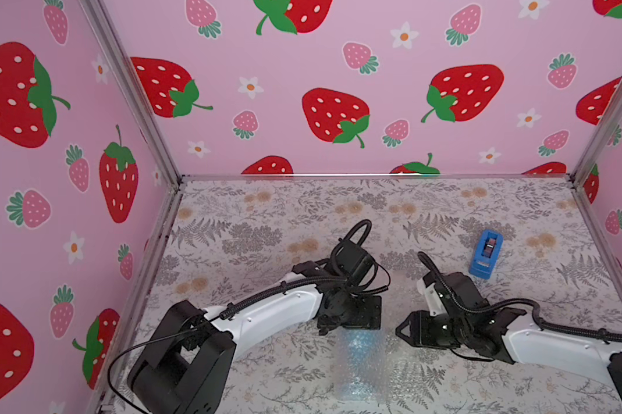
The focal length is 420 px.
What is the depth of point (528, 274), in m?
1.032
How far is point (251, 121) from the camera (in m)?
1.129
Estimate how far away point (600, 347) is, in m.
0.509
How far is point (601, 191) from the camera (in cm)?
119.1
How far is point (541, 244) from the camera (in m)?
1.087
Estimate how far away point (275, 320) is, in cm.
55.6
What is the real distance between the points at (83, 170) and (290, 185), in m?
0.518
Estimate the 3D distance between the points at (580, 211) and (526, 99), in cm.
35.0
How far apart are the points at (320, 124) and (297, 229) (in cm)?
28.9
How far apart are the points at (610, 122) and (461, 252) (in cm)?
51.6
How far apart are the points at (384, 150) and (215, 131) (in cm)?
46.4
